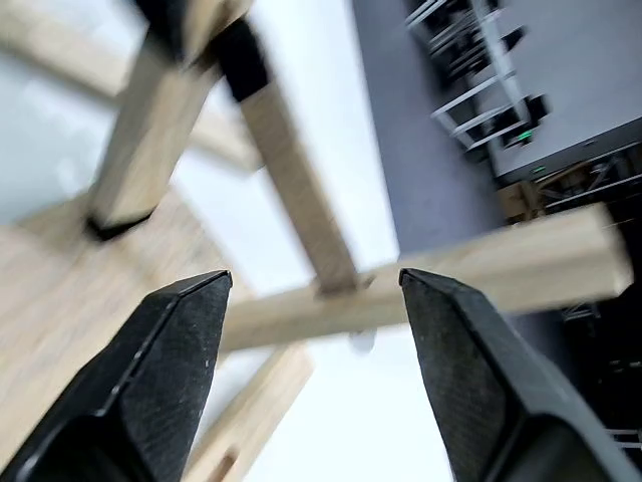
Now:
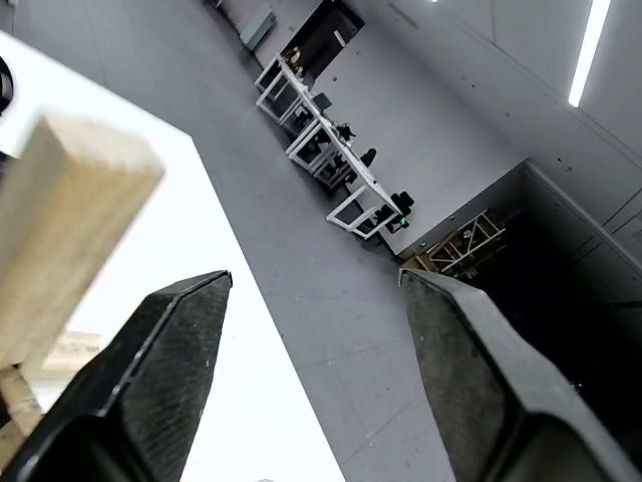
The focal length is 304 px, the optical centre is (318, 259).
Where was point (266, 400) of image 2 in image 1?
[370, 252]
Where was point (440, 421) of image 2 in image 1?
on the gripper
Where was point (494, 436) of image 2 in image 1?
on the gripper
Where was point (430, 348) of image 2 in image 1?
on the gripper
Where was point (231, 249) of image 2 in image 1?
[357, 105]
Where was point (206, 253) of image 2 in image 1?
[336, 102]
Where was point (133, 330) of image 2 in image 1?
on the gripper
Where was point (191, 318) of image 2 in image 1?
on the gripper
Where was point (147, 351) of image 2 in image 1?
on the gripper
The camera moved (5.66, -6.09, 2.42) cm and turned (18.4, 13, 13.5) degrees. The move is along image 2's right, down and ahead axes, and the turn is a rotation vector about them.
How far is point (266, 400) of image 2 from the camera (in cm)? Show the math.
Same point in image 1: (370, 252)
Lens distortion: small
With the camera's turn undone = (370, 252) rotated by (-18.4, -13, -13.5) degrees = (310, 347)
Parallax in y = 347 - 400 = -53 px
Pixels from centre = 347 - 259 = 88 px
Depth = (focal length * move down - pixels from centre * move ahead) / parallax = (304 * (-6.09) - 88 * 2.42) / (-53) = (-1851.36 - 212.96) / (-53) = -2064.32 / (-53) = 38.9 cm
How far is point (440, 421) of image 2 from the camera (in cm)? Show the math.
Same point in image 1: it moves with the camera, so can't triangulate
Estimated depth ~ 7.5 cm
